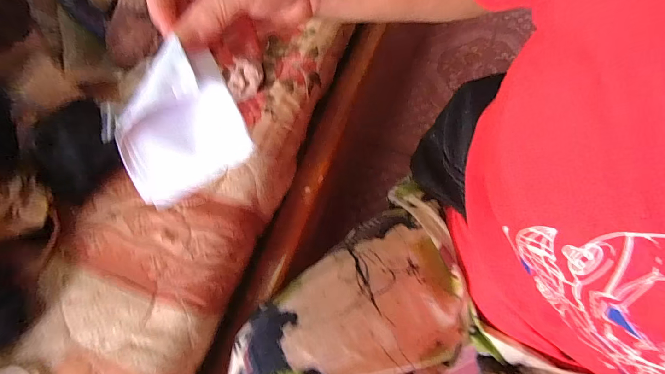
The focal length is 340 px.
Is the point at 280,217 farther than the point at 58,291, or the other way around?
the point at 280,217

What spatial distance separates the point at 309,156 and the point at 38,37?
11.29 inches

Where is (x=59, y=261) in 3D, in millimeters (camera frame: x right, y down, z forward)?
(-230, 62, 286)

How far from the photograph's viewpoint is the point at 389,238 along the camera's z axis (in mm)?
358

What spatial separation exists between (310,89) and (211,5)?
158 millimetres

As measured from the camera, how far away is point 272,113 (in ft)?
1.144

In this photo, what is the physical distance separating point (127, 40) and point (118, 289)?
0.237 meters

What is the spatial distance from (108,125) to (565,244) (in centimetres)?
36.6

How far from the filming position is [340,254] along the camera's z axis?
1.139ft

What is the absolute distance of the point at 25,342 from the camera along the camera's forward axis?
0.865 feet

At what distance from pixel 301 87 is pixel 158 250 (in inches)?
8.26

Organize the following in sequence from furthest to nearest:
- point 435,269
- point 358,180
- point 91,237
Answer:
point 358,180, point 435,269, point 91,237

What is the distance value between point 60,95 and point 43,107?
1.8 centimetres

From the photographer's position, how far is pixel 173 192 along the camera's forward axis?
0.213m

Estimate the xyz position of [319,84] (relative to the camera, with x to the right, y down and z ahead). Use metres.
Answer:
(-0.015, -0.114, 0.379)

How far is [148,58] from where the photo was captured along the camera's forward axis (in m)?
0.346

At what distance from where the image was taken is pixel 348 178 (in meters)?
0.787

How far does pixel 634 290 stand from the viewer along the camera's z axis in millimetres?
167

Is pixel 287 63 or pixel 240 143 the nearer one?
pixel 240 143

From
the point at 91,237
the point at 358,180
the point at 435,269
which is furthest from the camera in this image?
the point at 358,180

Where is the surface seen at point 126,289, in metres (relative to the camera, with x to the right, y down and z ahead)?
(-0.169, 0.084, 0.279)

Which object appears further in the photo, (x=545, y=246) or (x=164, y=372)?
(x=164, y=372)

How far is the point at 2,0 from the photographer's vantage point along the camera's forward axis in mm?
285
